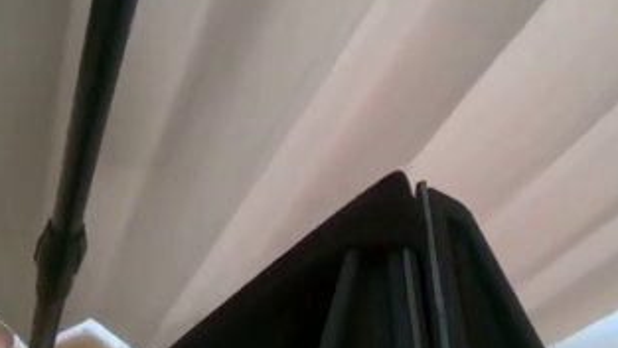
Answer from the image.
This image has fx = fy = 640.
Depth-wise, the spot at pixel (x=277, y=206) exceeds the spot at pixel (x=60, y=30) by 25.5 centimetres.
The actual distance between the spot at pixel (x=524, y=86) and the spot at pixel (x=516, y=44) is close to 6.1 centimetres.
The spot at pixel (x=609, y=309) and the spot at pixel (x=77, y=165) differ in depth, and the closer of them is the spot at pixel (x=77, y=165).
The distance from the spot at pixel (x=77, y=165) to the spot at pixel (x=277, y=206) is 50.6 centimetres.
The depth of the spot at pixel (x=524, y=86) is 68.3 centimetres.
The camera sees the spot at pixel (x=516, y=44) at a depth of 63.9 centimetres.
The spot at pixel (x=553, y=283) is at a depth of 100.5 centimetres.
